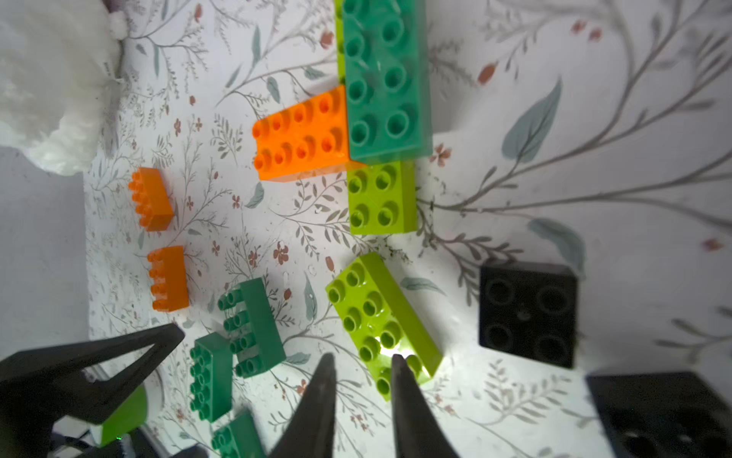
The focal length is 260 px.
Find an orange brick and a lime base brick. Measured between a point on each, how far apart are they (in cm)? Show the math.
Orange brick: at (146, 186), depth ≈ 28.6 cm
Lime base brick: at (382, 325), depth ≈ 13.2 cm
Difference across the image ≈ 26.8 cm
Depth difference = 28.6 − 13.2 = 15.4 cm
Straight-line distance = √(difference across the image² + depth difference²) = √(26.8² + 15.4²) = 30.9 cm
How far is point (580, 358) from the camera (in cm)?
10.4
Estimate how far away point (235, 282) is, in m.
0.234
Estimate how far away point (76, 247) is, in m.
0.543
